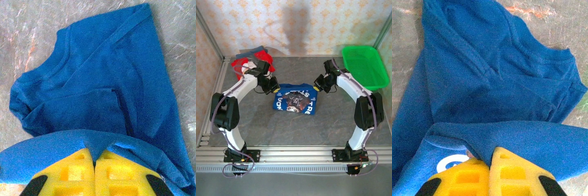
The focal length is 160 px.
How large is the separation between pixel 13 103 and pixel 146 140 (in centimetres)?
25.9

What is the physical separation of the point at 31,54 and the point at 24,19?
5.0 cm

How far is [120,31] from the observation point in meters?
0.156

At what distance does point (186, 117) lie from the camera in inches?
6.60

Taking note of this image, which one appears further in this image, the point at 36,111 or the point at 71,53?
the point at 36,111

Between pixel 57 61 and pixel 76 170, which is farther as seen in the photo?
pixel 57 61

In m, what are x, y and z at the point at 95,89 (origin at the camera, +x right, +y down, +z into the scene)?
(-0.003, -0.011, 0.204)

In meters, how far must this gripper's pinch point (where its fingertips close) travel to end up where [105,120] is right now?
0.124

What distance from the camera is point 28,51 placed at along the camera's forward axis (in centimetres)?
25.2

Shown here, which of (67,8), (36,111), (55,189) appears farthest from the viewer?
(36,111)

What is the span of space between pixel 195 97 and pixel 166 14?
82 millimetres

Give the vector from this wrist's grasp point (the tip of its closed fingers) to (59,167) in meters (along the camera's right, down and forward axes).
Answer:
(-0.016, -0.004, -0.024)

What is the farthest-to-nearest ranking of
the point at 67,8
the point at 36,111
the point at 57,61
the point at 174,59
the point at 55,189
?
1. the point at 36,111
2. the point at 57,61
3. the point at 67,8
4. the point at 174,59
5. the point at 55,189

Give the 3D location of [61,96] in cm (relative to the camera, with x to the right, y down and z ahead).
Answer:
(-5.7, -0.3, 24.6)

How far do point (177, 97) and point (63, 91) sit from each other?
0.500 ft

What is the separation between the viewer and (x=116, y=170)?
0.072 metres

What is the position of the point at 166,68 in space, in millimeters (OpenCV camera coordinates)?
(67, -29, 156)

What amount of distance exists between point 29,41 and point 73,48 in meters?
0.094

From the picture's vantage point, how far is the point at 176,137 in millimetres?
174

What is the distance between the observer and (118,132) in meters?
0.211

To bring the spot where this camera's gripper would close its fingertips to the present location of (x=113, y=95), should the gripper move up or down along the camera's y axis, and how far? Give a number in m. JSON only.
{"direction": "up", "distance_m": 0.037}

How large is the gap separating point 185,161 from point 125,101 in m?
0.094

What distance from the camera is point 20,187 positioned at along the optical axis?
0.694 m

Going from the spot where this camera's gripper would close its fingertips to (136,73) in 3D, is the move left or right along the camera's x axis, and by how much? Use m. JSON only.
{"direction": "right", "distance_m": 0.043}

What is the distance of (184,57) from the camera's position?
14.4cm

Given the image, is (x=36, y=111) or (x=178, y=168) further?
(x=36, y=111)

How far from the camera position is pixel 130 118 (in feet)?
0.641
